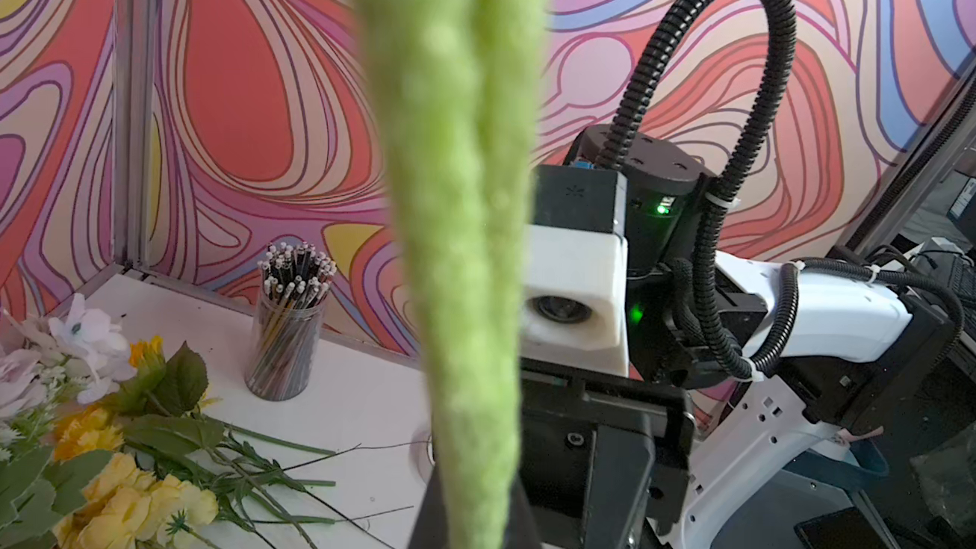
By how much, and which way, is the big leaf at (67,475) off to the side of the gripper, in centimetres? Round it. I'd say 24 centimetres to the left.
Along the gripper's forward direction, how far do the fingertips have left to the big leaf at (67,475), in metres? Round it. About 0.14 metres.
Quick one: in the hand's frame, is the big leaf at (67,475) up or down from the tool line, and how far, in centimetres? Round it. Move the gripper 18 centimetres down.
